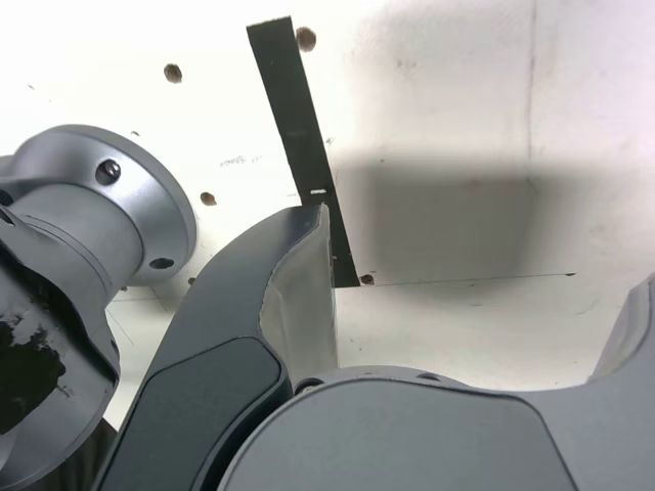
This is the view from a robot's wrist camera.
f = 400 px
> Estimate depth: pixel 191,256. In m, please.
0.247 meters
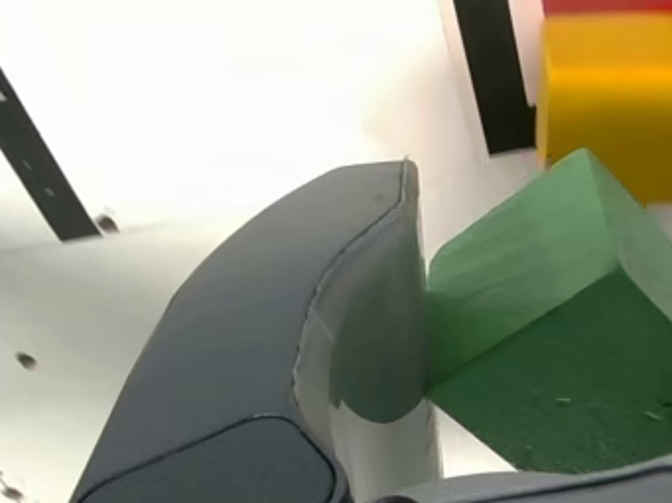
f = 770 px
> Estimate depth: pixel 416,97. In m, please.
0.279 meters
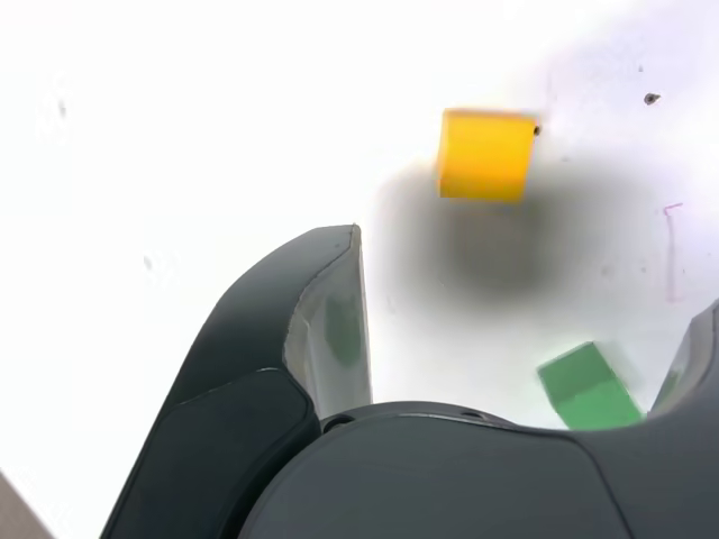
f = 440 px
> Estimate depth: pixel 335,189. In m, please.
0.267 meters
